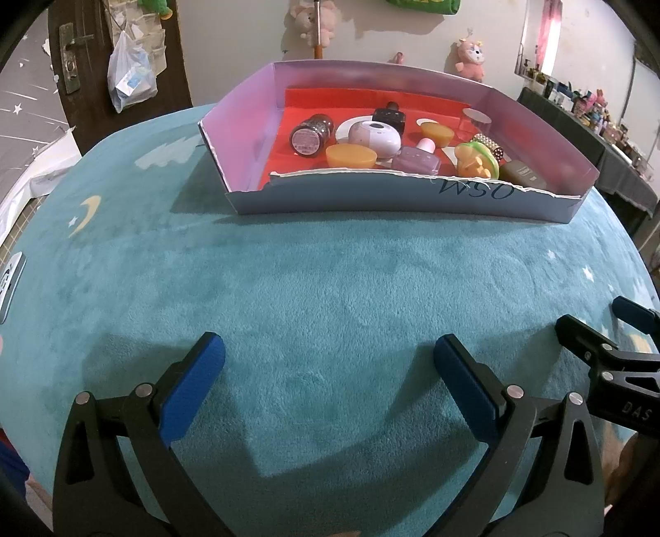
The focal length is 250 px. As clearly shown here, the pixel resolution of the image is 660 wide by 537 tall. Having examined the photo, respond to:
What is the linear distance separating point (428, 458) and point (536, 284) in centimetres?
12.8

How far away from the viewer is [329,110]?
272 millimetres

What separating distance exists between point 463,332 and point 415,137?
8.37 inches

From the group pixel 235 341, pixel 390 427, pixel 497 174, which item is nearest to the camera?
pixel 390 427

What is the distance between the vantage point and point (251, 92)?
0.178 m

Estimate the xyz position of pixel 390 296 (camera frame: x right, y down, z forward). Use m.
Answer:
(0.031, 0.016, 0.125)

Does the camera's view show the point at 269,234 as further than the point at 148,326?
Yes

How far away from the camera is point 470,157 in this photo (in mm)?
162

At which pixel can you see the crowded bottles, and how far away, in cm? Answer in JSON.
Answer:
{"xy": [415, 160], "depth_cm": 16.6}

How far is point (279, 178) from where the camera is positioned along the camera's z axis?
0.122m

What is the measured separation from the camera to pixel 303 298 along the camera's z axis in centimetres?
12.4

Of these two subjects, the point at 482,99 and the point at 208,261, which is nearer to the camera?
the point at 208,261

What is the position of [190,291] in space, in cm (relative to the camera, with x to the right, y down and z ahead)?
(-7.5, 1.5, 12.5)

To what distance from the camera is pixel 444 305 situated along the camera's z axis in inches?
4.76

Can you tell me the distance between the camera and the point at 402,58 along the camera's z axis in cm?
85.2

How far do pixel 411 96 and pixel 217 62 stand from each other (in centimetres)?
117.9

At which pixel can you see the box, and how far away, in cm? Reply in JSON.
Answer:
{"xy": [371, 194], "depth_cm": 14.0}

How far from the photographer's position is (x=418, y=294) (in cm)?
12.5

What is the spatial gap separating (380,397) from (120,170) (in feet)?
1.147
